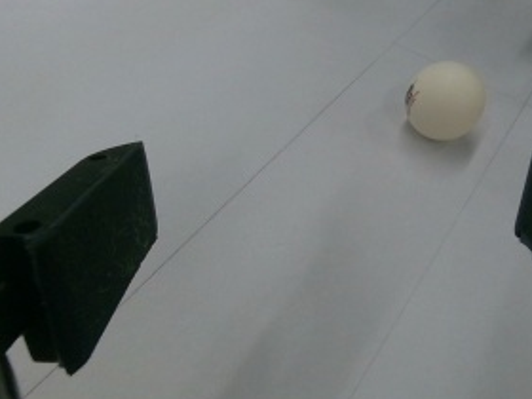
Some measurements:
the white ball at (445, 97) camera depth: 20.0 centimetres
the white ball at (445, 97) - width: 3.9 centimetres
